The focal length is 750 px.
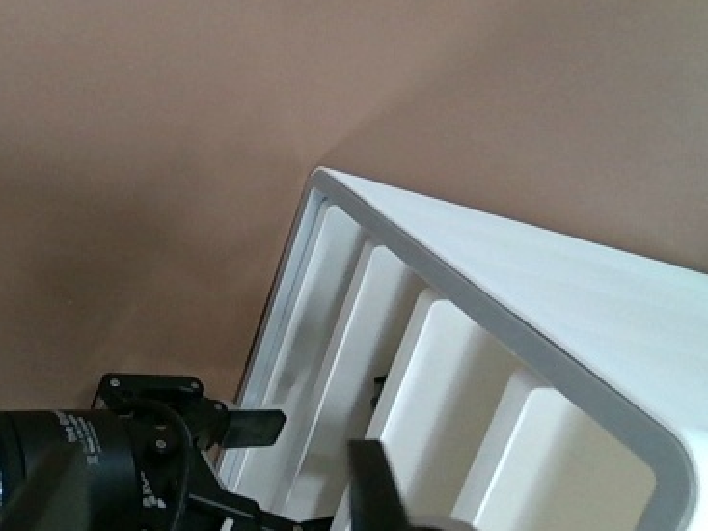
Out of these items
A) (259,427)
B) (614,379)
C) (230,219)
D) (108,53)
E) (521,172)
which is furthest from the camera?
(521,172)

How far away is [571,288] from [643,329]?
4.0 cm

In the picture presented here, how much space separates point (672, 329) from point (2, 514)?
26.7 centimetres

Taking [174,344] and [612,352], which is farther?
[174,344]

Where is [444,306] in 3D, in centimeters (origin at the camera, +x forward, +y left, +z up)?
(30.0, -3.4, -1.5)

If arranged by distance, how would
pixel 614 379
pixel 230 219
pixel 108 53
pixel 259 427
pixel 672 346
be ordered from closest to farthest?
pixel 614 379 < pixel 672 346 < pixel 108 53 < pixel 259 427 < pixel 230 219

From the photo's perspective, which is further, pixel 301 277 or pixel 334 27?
pixel 301 277

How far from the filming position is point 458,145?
0.461 m

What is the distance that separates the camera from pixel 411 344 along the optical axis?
30.9 cm

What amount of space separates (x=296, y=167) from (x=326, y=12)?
0.088 meters

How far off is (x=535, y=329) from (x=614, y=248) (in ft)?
1.041

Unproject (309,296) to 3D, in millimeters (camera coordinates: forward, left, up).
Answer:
(432, 26, -17)

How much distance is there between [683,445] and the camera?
0.195m

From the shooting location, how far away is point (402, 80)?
0.430 metres

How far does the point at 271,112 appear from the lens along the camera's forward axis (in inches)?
16.09

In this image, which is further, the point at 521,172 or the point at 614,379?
the point at 521,172

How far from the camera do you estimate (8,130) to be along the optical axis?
361 millimetres

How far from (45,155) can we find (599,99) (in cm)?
33.9

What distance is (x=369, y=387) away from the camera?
0.395 metres

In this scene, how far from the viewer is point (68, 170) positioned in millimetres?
380

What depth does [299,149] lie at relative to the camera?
16.68 inches

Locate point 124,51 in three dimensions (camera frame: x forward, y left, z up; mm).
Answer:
(366, 118, 110)
